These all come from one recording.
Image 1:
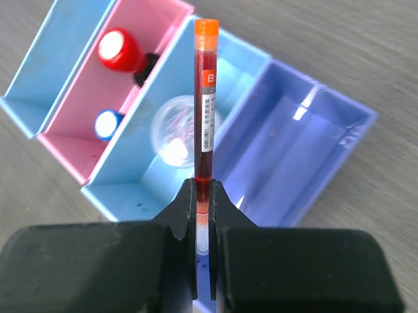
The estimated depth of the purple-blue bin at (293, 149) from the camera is 22.8 cm.
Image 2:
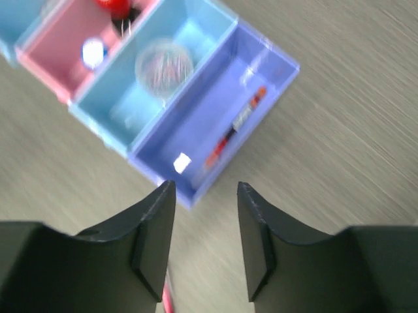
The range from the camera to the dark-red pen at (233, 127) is 30.4 cm.
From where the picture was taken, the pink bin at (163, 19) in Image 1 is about 26.8 cm away.
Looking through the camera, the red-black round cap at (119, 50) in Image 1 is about 20.7 cm away.
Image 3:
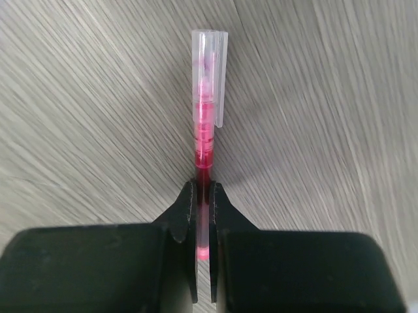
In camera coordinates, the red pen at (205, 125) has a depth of 12.5 cm.
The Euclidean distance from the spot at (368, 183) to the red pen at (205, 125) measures 12.6 cm.
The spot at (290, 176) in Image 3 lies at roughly 16.0 cm from the camera.
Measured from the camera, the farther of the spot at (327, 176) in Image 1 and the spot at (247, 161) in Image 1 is the spot at (247, 161) in Image 1.
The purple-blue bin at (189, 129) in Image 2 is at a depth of 30.6 cm.
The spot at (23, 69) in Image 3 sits 10.8 cm from the camera.
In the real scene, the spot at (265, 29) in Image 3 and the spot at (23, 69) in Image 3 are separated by 10.7 cm, point to point.
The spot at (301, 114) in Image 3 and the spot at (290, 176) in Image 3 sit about 4.1 cm from each other.
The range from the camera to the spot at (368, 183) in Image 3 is 17.4 cm.
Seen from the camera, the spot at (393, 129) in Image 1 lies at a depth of 20.5 cm.
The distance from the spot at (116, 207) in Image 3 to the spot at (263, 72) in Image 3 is 11.1 cm.
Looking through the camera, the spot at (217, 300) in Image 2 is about 29.6 cm away.
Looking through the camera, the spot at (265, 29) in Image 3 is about 11.5 cm away.
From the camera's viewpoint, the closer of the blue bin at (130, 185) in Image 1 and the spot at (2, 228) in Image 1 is the blue bin at (130, 185) in Image 1.
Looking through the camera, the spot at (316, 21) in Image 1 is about 23.2 cm away.
